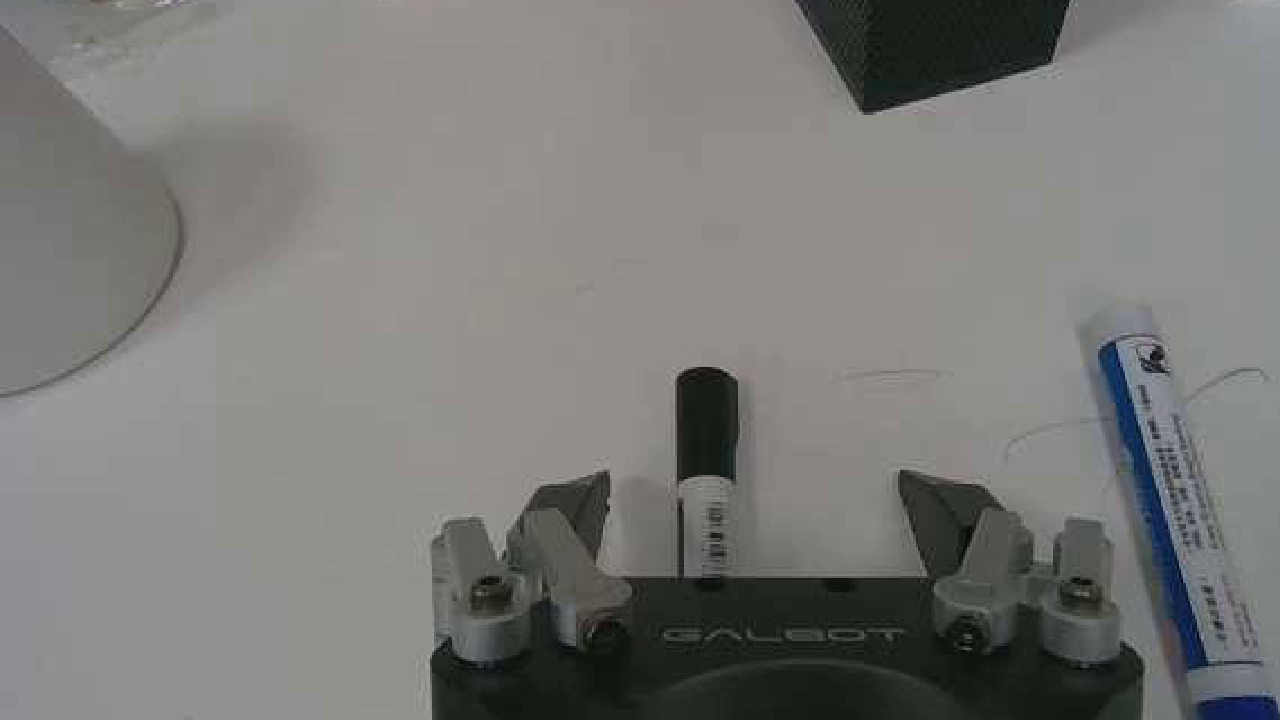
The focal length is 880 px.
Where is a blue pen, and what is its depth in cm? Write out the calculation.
Pixel: (1227, 682)
Opposite edges: (1160, 585), (1232, 564)
Apparent size = sqrt((1232 - 1160)**2 + (585 - 564)**2) = 75 px
True size ~ 1.6 cm
Distance from the camera = focal length * true size / apparent size = 880 * 1.6 / 75 = 18.8 cm
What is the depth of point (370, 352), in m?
0.263
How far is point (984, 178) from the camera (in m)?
0.281
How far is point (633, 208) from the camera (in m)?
0.286
